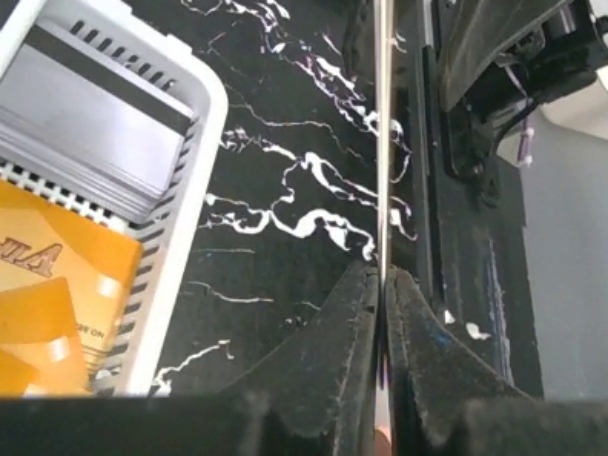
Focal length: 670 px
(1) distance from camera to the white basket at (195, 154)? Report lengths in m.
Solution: ~0.339 meters
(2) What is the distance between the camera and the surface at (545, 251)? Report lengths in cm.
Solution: ~62.3 centimeters
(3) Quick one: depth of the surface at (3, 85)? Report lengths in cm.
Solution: ~30.2 centimeters
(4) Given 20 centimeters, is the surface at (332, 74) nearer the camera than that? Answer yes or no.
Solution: no
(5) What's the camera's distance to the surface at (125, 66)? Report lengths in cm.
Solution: ~34.6 centimeters
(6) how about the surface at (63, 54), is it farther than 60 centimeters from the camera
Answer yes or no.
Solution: no
